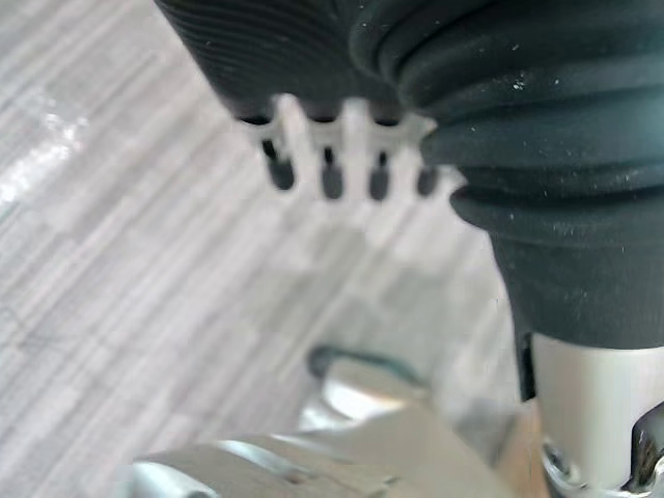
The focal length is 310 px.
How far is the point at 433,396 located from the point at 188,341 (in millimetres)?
403

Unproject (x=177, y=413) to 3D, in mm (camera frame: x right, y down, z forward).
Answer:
(-246, 231, 475)

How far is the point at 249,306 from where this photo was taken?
1.675 ft

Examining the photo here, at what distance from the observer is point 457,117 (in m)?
0.069

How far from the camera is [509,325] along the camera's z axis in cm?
55.1

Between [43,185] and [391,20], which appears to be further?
[43,185]

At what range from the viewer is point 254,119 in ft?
0.380

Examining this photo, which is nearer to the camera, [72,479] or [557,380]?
[557,380]

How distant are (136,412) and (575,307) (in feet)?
1.896

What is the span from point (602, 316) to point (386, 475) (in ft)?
0.410

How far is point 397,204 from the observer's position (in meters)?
0.564

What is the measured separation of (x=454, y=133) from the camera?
6.9 cm

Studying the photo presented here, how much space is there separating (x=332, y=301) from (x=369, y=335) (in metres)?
0.084

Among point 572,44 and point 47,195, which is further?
point 47,195

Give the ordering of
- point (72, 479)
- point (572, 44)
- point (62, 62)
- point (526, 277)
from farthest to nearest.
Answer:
point (62, 62), point (72, 479), point (526, 277), point (572, 44)

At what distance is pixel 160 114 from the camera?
54.9cm

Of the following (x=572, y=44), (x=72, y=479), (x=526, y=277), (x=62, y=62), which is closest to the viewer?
(x=572, y=44)

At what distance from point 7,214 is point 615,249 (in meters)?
0.736

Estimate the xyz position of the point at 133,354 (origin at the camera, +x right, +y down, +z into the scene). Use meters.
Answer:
(-0.318, 0.144, 0.482)

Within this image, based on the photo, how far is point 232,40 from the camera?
0.082m

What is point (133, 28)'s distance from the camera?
22.67 inches

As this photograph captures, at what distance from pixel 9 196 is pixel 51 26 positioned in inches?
13.17

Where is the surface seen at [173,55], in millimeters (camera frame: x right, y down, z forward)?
(-305, -373, 571)
